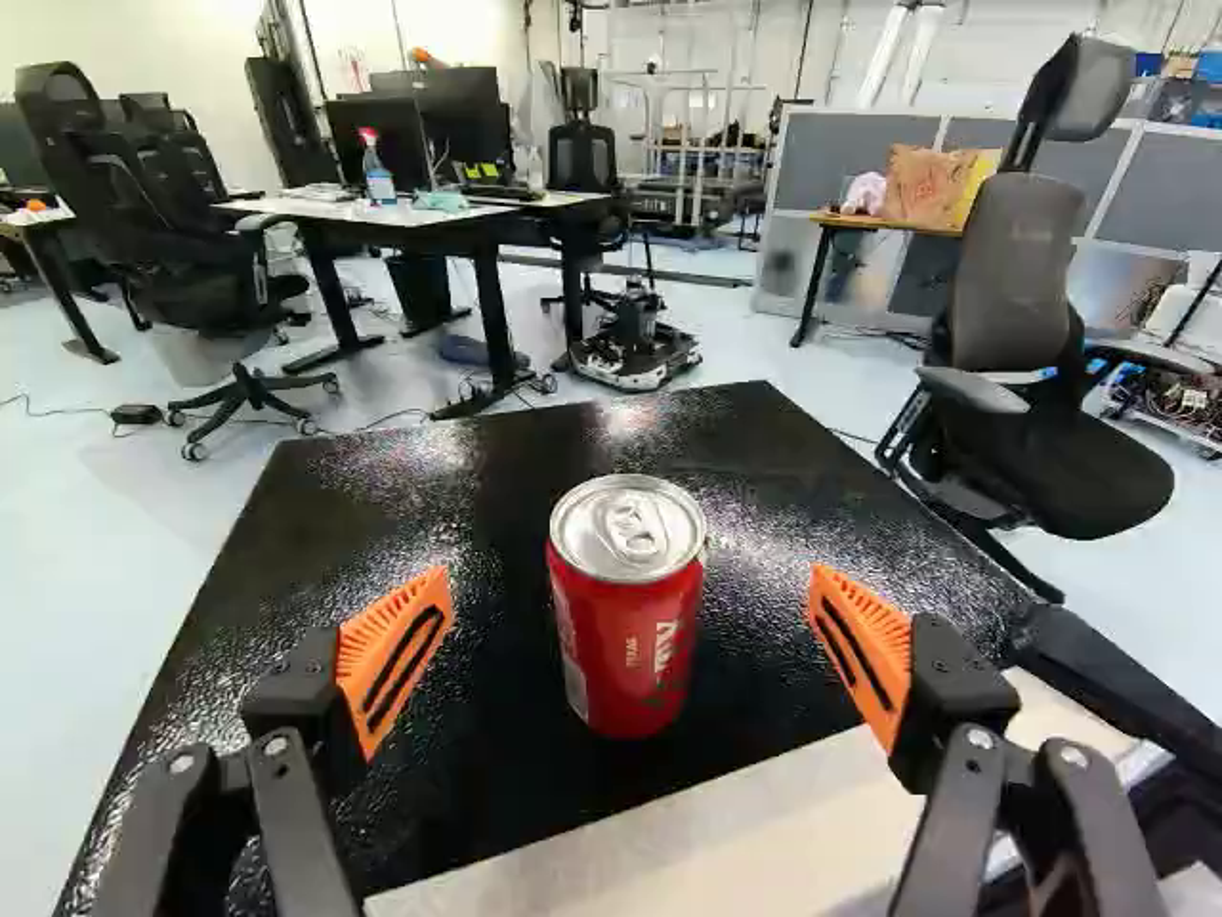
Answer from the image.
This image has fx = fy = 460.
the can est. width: 5.1 centimeters
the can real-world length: 11.0 centimeters
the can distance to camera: 15.0 centimeters
